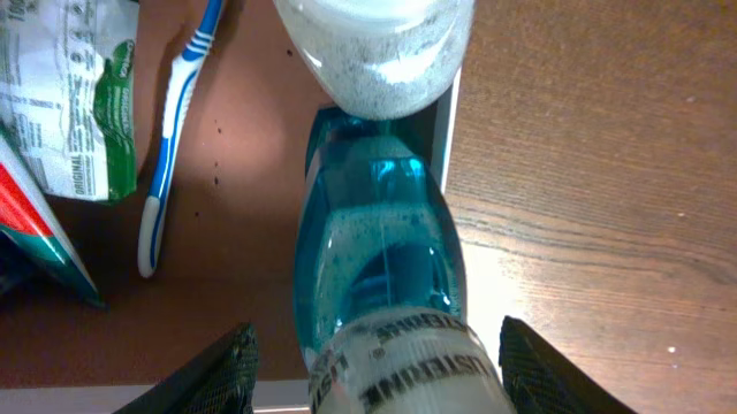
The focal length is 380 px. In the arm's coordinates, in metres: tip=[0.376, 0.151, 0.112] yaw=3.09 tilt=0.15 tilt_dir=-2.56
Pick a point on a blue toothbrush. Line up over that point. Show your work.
Blue toothbrush: at (188, 62)
Going straight down, the gripper lands at: (339, 197)
Offset right in the picture ≈ -0.069 m
Offset up in the picture ≈ 0.071 m
Picture right, in the arm's axes = (cos(yaw), sin(yaw)) = (cos(3.09), sin(3.09)) = (-0.999, 0.052)
Picture up, in the arm's axes = (-sin(yaw), cos(yaw)) = (-0.052, -0.999)
Move = offset right · picture right + offset up · picture up = -0.069 · (-0.999, 0.052) + 0.071 · (-0.052, -0.999) = (0.065, -0.075) m
Goal = tip + move = (0.376, 0.151) + (0.065, -0.075) = (0.441, 0.076) m
Distance to move = √(0.065² + (-0.075)²) = 0.099 m
Lined up to begin with (within 0.02 m)? 0.099 ≥ 0.02, so no
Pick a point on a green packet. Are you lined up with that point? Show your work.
Green packet: at (67, 38)
Going straight down, the gripper lands at: (339, 197)
Offset right in the picture ≈ -0.103 m
Offset up in the picture ≈ 0.078 m
Picture right, in the arm's axes = (cos(yaw), sin(yaw)) = (cos(3.09), sin(3.09)) = (-0.999, 0.052)
Picture up, in the arm's axes = (-sin(yaw), cos(yaw)) = (-0.052, -0.999)
Move = offset right · picture right + offset up · picture up = -0.103 · (-0.999, 0.052) + 0.078 · (-0.052, -0.999) = (0.099, -0.083) m
Goal = tip + move = (0.376, 0.151) + (0.099, -0.083) = (0.475, 0.068) m
Distance to move = √(0.099² + (-0.083)²) = 0.129 m
Lined up (within 0.02 m)? 0.129 ≥ 0.02, so no
